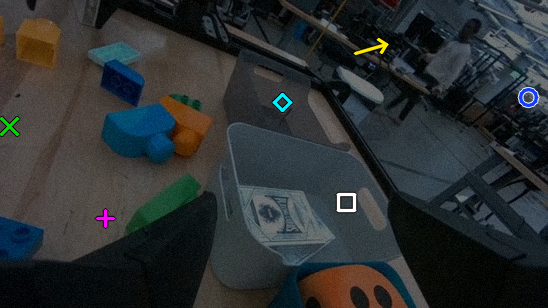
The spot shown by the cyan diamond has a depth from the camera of 50.2 centimeters.
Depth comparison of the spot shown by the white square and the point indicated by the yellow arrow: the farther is the point indicated by the yellow arrow.
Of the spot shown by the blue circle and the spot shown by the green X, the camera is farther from the spot shown by the blue circle.
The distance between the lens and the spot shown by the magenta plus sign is 22.5 centimeters.
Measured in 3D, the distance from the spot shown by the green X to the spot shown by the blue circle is 517.2 centimeters.
